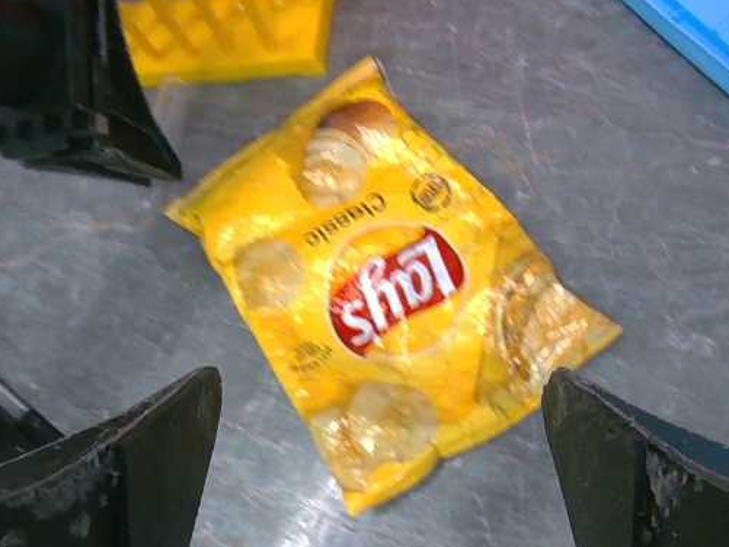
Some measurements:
> Which border of the frame, right or left, lies furthest from the yellow tube rack at x=239, y=29?
right
> If the yellow tube rack at x=239, y=29 were pushed sideways toward the image's middle, would it go right or left?
right
